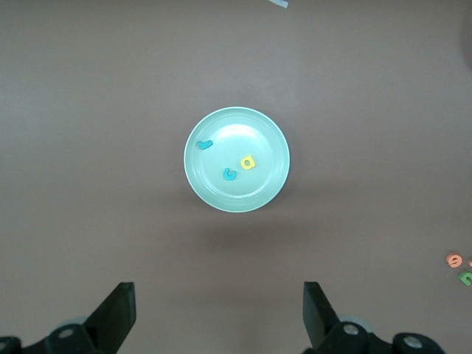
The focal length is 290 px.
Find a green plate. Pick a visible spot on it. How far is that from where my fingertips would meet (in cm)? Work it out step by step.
Where the fingertips would meet: pixel (220, 288), depth ≈ 16.4 cm
Green plate: pixel (237, 156), depth ≈ 55.3 cm
Ahead = object depth - fingertip depth = 55.3 - 16.4 = 38.9 cm
Right of the fingertips ≈ 0.8 cm
Down from the fingertips ≈ -10.8 cm
Straight-line distance = √(ahead² + right² + down²) = √(38.9² + 0.8² + (-10.8)²) = 40.4 cm
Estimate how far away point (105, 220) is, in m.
0.588
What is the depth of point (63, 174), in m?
0.578
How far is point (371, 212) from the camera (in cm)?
56.2
